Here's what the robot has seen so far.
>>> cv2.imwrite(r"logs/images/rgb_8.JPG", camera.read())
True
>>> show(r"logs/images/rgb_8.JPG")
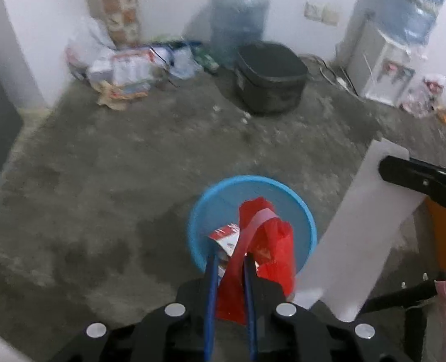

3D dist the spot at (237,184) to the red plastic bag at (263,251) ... 17 inches
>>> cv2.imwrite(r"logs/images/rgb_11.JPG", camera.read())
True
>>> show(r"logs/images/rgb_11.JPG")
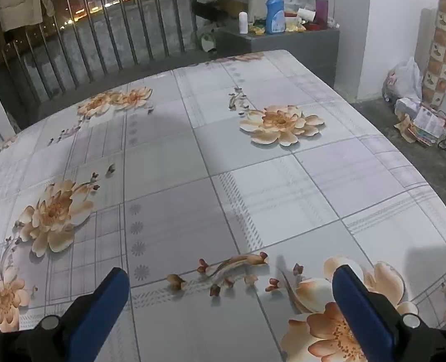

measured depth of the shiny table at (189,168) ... 11 inches
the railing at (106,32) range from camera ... 71 inches
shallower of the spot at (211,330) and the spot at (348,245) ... the spot at (211,330)
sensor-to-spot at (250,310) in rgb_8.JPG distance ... 3 inches
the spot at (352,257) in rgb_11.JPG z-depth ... 7 inches
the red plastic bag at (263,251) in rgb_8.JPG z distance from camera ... 5 inches
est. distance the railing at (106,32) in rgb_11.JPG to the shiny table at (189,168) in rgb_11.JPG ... 89 inches
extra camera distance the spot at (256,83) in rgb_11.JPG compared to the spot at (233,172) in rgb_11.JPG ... 6 inches
